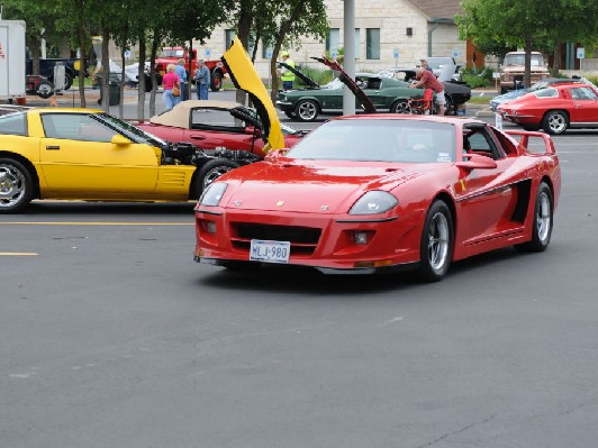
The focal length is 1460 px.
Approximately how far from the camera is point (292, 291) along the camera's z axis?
1081cm

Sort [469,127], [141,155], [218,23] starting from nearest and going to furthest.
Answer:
[469,127]
[141,155]
[218,23]

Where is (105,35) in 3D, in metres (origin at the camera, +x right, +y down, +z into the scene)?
(-4.45, -4.34, 33.46)

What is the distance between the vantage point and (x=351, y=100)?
24.2 meters

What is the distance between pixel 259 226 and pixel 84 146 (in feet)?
20.6

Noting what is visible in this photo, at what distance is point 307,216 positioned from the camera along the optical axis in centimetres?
1058

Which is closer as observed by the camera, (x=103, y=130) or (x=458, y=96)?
(x=103, y=130)

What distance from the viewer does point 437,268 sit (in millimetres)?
11299

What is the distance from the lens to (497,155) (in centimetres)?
1300

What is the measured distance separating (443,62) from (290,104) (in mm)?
26935

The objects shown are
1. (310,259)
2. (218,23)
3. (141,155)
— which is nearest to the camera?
(310,259)

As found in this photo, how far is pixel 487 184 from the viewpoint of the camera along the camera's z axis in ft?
40.1

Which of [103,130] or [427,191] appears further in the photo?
[103,130]

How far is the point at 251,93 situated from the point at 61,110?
253cm

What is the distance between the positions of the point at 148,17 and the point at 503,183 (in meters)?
19.1

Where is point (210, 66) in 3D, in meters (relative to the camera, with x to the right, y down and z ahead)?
(-4.23, -7.55, 69.87)

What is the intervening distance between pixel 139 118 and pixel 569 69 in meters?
44.5

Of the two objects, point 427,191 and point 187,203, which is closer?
point 427,191

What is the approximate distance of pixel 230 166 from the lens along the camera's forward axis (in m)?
17.1

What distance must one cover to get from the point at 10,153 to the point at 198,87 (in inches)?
1040

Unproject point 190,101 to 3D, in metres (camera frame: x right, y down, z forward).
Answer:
(-1.42, -1.61, 19.09)

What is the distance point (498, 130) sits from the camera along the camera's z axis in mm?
13411

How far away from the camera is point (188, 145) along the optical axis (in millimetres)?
16841
